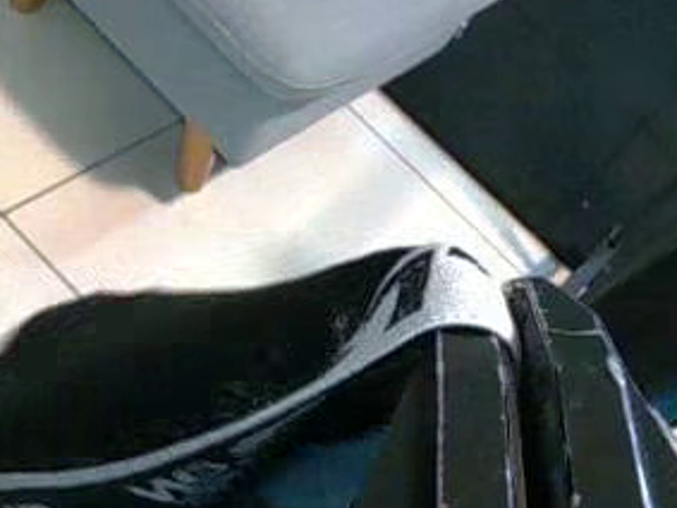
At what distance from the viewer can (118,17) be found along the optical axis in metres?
1.06

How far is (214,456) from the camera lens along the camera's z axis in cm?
12.3

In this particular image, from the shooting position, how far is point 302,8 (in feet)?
3.16

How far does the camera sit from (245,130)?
1.04m

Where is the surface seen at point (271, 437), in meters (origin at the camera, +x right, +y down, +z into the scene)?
(-0.007, 0.021, 0.113)

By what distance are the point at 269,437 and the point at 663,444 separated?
0.05m

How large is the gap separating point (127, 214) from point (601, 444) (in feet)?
3.66

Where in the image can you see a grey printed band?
(84, 504)

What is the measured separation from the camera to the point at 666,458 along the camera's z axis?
8.1 cm

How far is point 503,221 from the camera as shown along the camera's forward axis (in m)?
1.44

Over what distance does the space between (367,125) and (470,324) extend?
1346 millimetres

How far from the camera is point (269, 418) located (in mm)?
112

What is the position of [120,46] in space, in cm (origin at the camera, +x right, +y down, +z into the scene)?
(-23.8, -23.0, 108.9)

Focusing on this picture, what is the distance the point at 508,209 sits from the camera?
1455 mm

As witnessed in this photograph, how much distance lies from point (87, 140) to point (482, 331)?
3.770 ft
